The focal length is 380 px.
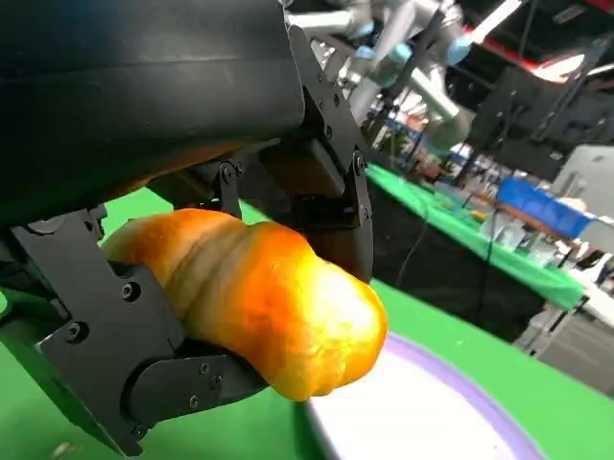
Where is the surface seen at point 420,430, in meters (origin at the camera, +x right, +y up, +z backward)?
(0.079, -0.146, -0.273)

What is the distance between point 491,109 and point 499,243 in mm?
1706

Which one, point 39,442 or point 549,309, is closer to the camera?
point 39,442

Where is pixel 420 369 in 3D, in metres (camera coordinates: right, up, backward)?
(0.098, -0.126, -0.341)

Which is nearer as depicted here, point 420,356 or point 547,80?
point 420,356

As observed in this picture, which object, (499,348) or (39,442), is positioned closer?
(39,442)

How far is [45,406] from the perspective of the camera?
0.168 metres

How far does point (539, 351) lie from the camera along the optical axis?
100.7 centimetres

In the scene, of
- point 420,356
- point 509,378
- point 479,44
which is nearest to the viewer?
point 420,356

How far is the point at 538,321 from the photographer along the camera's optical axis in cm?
97.9

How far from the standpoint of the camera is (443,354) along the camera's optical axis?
1.393 feet

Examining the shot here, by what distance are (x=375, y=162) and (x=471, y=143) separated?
1547 millimetres

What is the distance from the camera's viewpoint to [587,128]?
2.009 meters

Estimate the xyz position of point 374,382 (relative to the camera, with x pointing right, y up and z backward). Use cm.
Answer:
(5.0, -12.1, -30.0)

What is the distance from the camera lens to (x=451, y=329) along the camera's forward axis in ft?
1.668

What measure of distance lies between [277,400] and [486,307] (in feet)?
2.943

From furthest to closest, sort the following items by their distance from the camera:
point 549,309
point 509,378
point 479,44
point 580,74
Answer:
point 479,44
point 580,74
point 549,309
point 509,378

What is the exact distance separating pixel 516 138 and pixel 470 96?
3.813 metres

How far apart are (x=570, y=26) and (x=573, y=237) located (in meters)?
5.188

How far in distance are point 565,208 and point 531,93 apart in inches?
62.39

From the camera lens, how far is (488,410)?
12.33 inches

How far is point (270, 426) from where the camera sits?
0.217m

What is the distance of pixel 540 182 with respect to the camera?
7.169 ft
